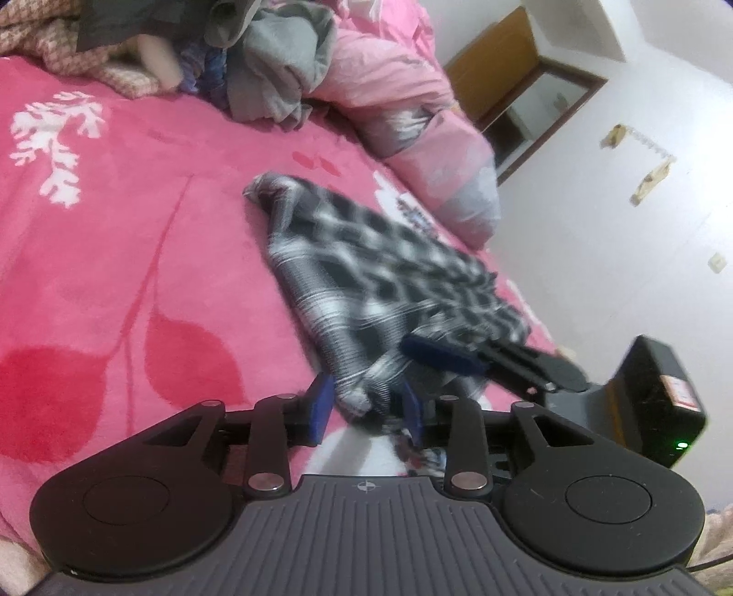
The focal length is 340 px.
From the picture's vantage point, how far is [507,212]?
2.04 metres

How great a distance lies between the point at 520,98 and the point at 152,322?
337.1 centimetres

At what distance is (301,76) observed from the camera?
35.9 cm

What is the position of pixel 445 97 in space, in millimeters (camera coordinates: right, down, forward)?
(182, -485, 698)

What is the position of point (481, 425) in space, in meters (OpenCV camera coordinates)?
(0.031, 0.033, 0.085)

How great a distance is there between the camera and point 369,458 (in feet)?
0.51

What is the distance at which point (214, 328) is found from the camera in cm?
14.6

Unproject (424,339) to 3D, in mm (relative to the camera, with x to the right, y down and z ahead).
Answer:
(36, 24, 220)

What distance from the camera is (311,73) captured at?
36.7 centimetres

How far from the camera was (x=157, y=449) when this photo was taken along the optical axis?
6.1 centimetres

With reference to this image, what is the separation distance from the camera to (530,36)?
1.86 metres

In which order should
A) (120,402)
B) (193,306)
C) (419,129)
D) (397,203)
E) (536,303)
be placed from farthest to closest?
(536,303) → (419,129) → (397,203) → (193,306) → (120,402)

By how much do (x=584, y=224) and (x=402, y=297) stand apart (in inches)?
71.43

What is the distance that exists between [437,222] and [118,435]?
0.77 m

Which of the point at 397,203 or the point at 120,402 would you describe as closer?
the point at 120,402

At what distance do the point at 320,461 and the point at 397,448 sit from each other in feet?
0.18

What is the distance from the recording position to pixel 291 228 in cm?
23.2

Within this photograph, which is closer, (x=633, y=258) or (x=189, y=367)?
(x=189, y=367)

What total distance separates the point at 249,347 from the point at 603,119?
2491mm

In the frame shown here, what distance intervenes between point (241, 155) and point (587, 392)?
1.187 ft

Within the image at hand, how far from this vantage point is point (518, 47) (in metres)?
1.94

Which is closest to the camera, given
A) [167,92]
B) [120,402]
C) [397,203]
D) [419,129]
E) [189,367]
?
[120,402]

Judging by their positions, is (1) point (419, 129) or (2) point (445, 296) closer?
(2) point (445, 296)
